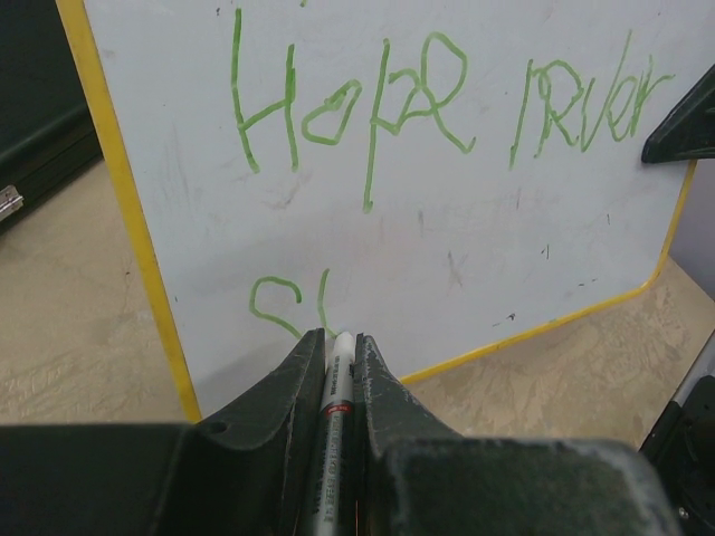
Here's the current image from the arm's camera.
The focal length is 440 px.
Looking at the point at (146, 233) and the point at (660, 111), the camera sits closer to the point at (146, 233).
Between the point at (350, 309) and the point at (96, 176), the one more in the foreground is the point at (350, 309).
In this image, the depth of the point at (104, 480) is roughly 3.7 centimeters.
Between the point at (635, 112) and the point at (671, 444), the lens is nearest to the point at (635, 112).
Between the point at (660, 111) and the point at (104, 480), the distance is 27.5 centimeters.
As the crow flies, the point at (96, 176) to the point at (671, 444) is 60.4 centimeters.
